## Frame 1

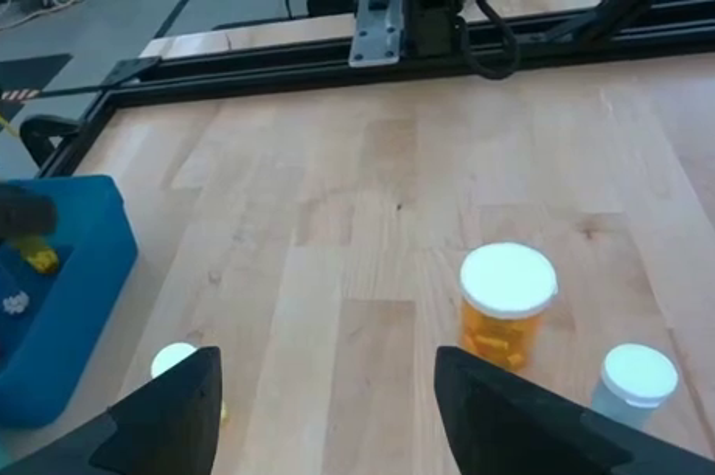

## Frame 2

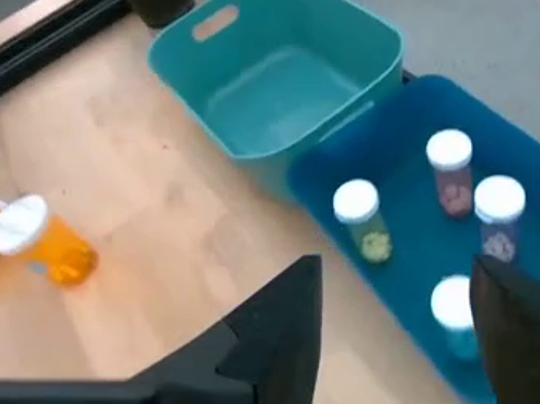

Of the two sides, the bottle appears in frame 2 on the right.
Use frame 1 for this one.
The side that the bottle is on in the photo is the right.
